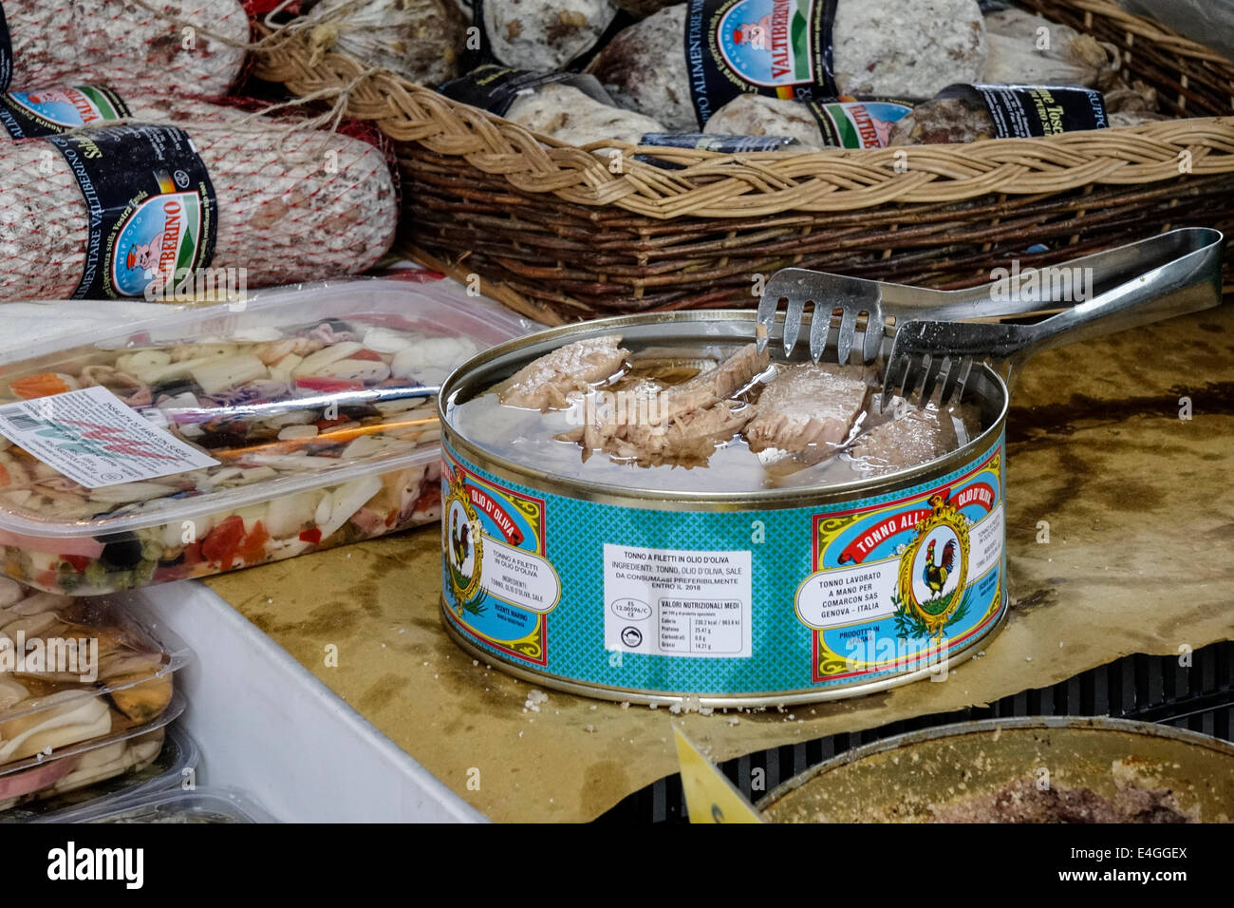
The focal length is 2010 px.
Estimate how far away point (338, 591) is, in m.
0.825
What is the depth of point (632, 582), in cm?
71.2
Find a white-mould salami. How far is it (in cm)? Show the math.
Location: (578, 116)
Edges: (510, 105), (661, 131)
Apparent size = √((661 - 510)² + (131 - 105)²) = 153 px
Real size ≈ 8.0 cm
Depth = focal length · real size / apparent size = 2010 · 8.0 / 153 = 105.1 cm
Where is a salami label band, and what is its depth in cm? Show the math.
Location: (140, 208)
Edges: (128, 126), (144, 292)
Apparent size = √((144 - 128)² + (292 - 126)²) = 167 px
Real size ≈ 8.4 cm
Depth = focal length · real size / apparent size = 2010 · 8.4 / 167 = 101.1 cm
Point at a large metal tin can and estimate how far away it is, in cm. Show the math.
Location: (716, 558)
Edges: (444, 543), (1002, 578)
Apparent size = √((1002 - 444)² + (578 - 543)²) = 559 px
Real size ≈ 20.2 cm
Depth = focal length · real size / apparent size = 2010 · 20.2 / 559 = 72.6 cm
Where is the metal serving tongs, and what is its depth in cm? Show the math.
Location: (995, 309)
Edges: (757, 342), (1221, 279)
Apparent size = √((1221 - 757)² + (342 - 279)²) = 468 px
Real size ≈ 19.1 cm
Depth = focal length · real size / apparent size = 2010 · 19.1 / 468 = 82.0 cm
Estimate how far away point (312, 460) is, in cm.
85.3
